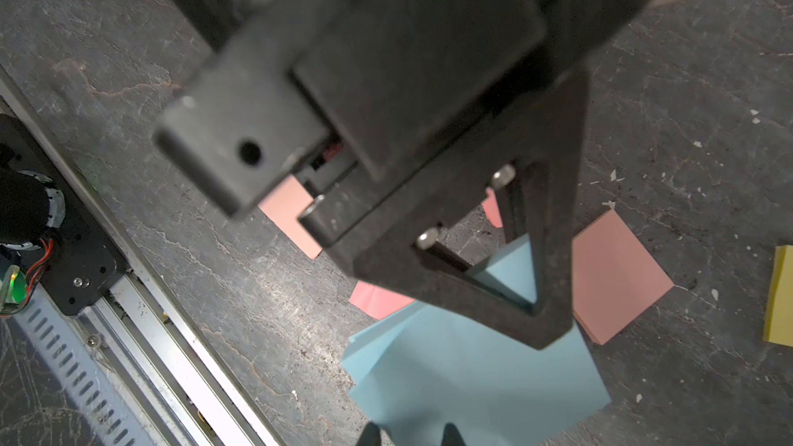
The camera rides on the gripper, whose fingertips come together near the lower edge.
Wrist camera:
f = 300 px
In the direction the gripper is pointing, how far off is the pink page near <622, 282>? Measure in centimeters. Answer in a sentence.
Projected onto the approach axis, the distance from the fingertips to the pink page near <622, 282> comes to 16.2 cm.
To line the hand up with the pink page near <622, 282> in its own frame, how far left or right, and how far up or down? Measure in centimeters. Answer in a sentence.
In the gripper frame, pointing the fingers straight at the pink page near <622, 282> calls for a shift of 17.5 cm right and 3.8 cm down.
